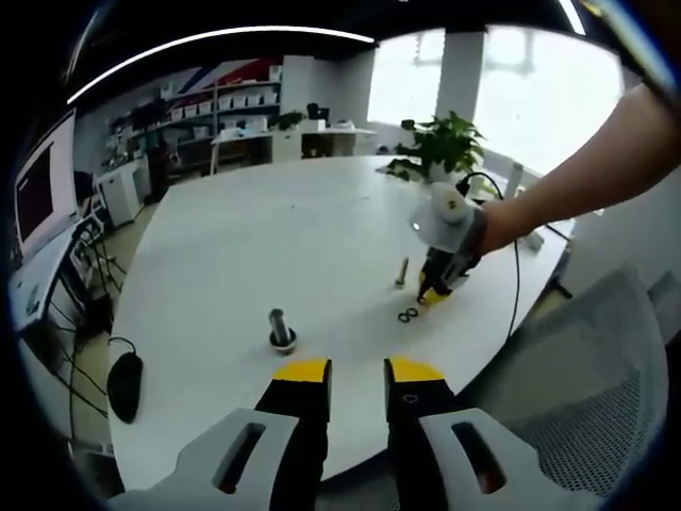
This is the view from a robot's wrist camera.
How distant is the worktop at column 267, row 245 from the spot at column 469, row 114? 3.0 m
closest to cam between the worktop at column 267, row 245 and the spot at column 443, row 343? the spot at column 443, row 343
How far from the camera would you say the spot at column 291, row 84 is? 3.7 m
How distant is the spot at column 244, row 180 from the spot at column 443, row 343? 0.9 m
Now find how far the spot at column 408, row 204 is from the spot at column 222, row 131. 3.0 m
